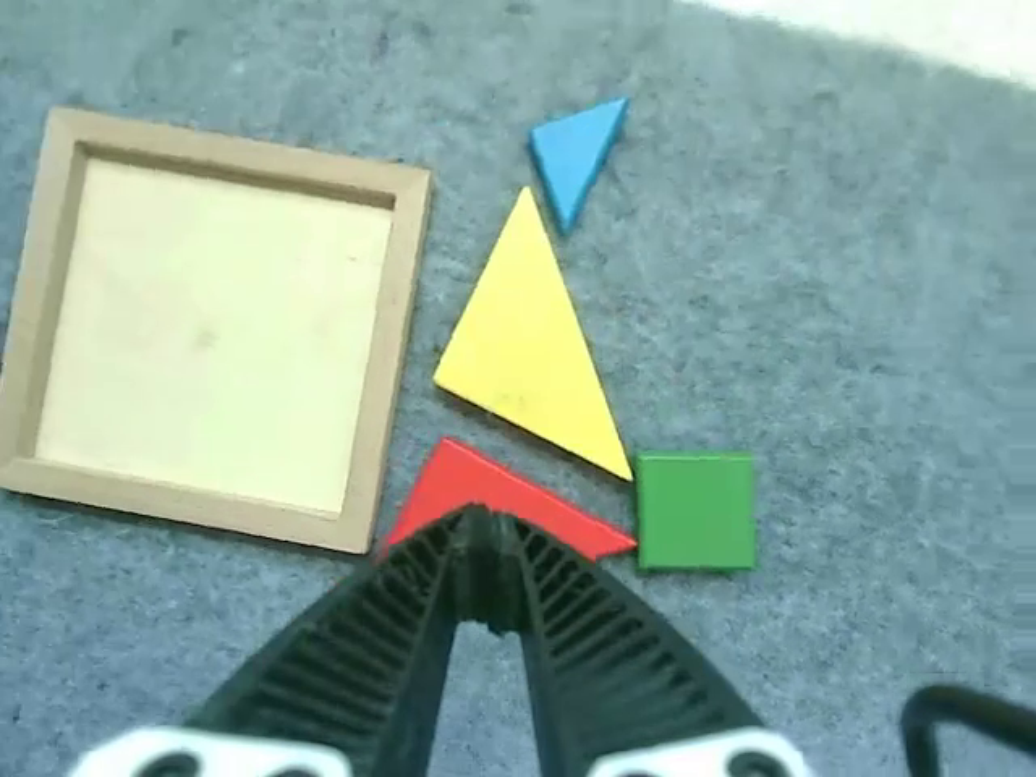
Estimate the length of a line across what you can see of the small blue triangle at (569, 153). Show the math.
True size ≈ 2.5 cm
Edge pixels: (529, 133), (601, 169)
Size in pixels = √((601 - 529)² + (169 - 133)²) = 80 px
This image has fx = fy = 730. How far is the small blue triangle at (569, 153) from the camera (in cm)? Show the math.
Depth = focal length · true size / size in pixels = 730 · 2.5 / 80 = 22.8 cm
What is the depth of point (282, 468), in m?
0.23
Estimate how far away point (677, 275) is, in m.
0.23
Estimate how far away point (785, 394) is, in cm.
22.6
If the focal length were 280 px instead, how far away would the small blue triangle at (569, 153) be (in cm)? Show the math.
Depth = focal length · true size / size in pixels = 280 · 2.5 / 80 = 8.8 cm
